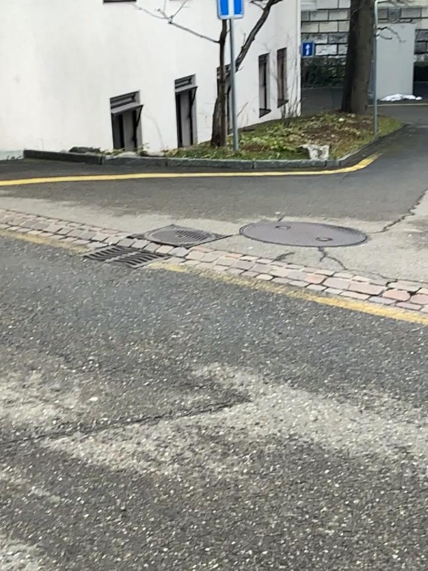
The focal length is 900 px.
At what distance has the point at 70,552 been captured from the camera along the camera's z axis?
9.05 ft

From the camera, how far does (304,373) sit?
405 cm

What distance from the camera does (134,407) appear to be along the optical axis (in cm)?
373

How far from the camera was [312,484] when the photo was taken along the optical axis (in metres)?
3.16

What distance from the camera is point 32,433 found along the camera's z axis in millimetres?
3505

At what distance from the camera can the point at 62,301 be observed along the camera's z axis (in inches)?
195

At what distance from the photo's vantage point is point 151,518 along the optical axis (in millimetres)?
2949

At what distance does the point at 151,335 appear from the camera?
4486 mm

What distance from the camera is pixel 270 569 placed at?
2.69 metres
